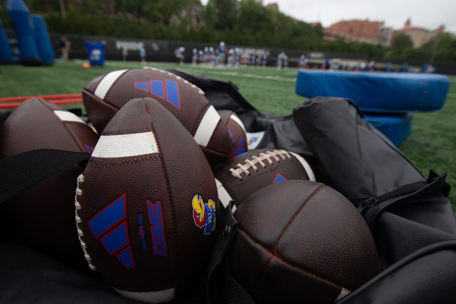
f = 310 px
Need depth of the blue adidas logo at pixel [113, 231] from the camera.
359 mm
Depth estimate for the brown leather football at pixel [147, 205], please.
358 mm
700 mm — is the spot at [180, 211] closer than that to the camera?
yes
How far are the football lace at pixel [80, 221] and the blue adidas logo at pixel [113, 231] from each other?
53 mm
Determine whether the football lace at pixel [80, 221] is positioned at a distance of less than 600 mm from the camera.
yes
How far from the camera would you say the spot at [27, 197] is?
412 mm
